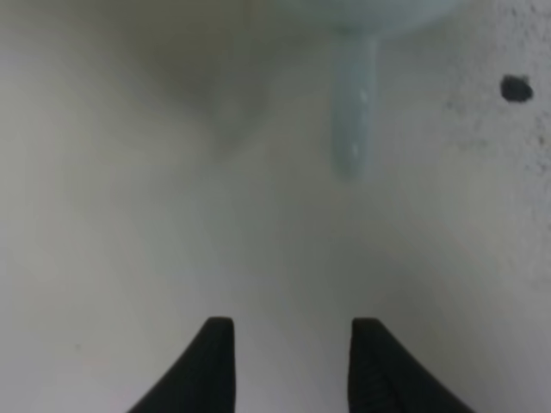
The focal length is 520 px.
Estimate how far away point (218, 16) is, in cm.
17.5
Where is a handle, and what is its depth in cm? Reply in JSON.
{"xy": [356, 49], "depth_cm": 17.2}
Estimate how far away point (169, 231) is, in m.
0.20
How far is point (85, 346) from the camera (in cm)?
22.6
